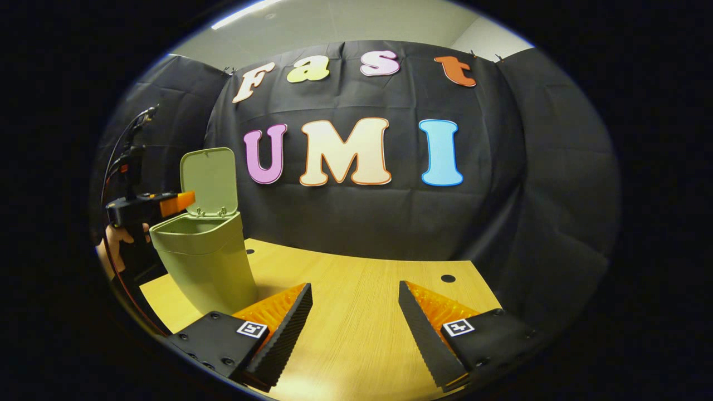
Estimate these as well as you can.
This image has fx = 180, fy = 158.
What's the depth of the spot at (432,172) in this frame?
The camera is 60.2 cm from the spot at (432,172).

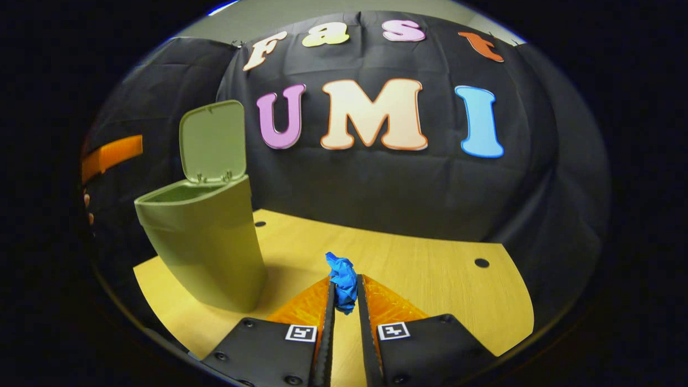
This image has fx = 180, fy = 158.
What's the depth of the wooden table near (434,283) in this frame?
The camera is 35.4 cm from the wooden table near (434,283).

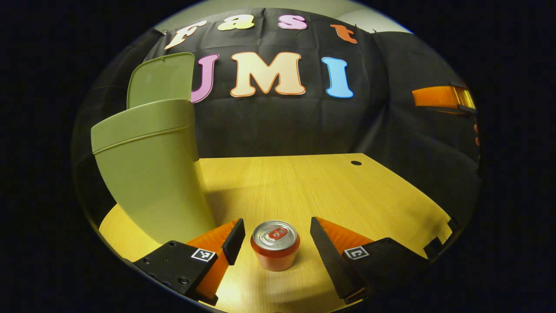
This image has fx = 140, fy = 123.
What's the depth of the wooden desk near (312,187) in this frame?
The camera is 44.9 cm from the wooden desk near (312,187).

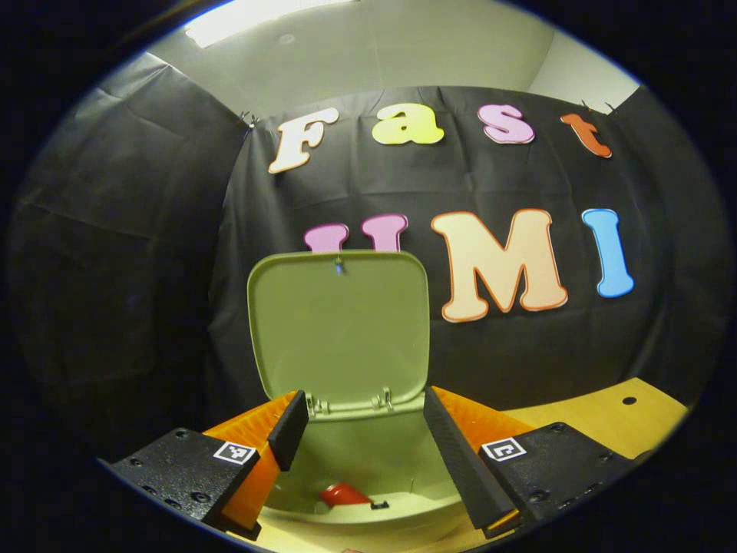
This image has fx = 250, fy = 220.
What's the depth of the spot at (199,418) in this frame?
The camera is 53.7 cm from the spot at (199,418).

